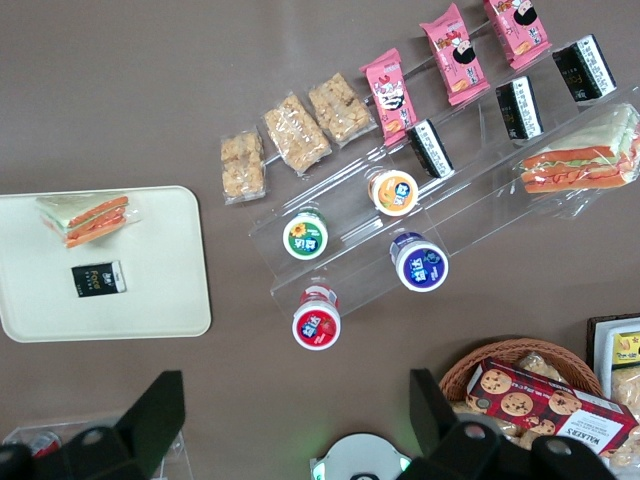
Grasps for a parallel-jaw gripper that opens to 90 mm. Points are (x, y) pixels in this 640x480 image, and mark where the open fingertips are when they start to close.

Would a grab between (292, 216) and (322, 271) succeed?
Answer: No

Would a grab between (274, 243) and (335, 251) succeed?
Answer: Yes

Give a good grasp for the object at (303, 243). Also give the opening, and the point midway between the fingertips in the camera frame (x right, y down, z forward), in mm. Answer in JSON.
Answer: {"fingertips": [[279, 223], [333, 244]], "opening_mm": 75, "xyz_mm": [-24, -9, 506]}

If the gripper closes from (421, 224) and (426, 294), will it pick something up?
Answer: Yes

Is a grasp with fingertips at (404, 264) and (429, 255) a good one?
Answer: No

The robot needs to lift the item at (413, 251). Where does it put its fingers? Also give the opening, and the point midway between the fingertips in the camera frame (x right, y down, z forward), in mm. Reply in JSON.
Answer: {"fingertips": [[391, 281], [442, 240]], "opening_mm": 75, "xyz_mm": [108, 24, 448]}

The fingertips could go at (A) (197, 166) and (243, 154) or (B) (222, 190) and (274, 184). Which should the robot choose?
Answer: B

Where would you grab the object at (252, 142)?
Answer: [[219, 170], [270, 162]]

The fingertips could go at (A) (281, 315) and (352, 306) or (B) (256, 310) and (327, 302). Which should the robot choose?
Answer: A

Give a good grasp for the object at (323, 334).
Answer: [[286, 314], [348, 320]]

